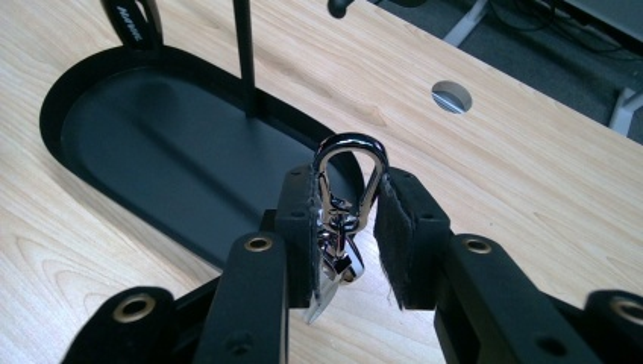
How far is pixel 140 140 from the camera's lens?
0.997 feet

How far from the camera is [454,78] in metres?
0.40

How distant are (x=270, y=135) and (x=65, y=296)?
0.678ft

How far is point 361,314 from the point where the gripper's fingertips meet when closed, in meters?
0.18

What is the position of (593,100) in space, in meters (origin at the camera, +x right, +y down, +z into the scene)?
(1.128, -0.335, 1.353)

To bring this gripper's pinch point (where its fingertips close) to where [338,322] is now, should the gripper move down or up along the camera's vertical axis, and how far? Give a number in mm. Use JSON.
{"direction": "down", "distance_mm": 103}

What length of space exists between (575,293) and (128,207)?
1.307ft

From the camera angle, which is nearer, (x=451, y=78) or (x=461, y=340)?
(x=461, y=340)

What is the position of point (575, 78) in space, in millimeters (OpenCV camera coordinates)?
(1092, -445, 1403)

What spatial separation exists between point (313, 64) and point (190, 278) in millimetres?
262

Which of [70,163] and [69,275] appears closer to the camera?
[69,275]

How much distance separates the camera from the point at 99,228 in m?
0.27

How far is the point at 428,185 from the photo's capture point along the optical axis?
0.32m

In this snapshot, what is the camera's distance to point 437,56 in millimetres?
413

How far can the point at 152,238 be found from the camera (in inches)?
10.48

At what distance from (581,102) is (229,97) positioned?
1554mm

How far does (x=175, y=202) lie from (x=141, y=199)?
0.03 metres

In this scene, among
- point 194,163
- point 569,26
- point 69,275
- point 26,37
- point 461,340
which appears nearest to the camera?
point 461,340

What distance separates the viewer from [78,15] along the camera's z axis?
0.37m

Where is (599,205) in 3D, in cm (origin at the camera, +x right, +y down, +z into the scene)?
(29.2, 2.5, 34.2)

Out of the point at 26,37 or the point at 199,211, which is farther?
the point at 26,37

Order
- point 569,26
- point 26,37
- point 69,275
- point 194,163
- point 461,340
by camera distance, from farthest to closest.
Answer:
point 569,26, point 26,37, point 194,163, point 69,275, point 461,340

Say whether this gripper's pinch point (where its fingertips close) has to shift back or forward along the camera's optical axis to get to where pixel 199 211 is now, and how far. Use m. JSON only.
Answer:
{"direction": "forward", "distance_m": 0.167}

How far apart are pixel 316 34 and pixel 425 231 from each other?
0.38 m

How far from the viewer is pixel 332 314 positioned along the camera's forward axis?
0.26 metres

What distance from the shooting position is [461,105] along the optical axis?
0.38 m

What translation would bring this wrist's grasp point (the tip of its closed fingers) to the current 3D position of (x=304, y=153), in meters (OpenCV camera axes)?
(-0.025, -0.033, 0.207)
